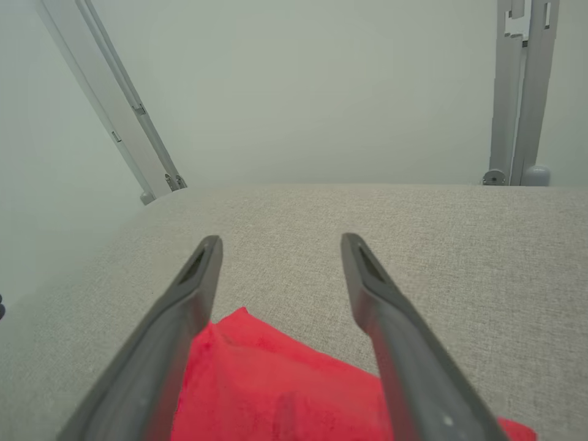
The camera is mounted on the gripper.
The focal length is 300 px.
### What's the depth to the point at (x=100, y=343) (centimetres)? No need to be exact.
30

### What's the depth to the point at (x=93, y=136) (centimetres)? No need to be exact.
87

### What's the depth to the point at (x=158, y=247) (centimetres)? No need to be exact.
42

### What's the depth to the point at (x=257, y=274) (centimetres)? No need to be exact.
31

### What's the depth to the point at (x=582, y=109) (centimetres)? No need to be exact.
49

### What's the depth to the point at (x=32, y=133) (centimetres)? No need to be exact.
72

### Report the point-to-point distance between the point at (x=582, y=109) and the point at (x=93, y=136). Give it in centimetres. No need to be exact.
114

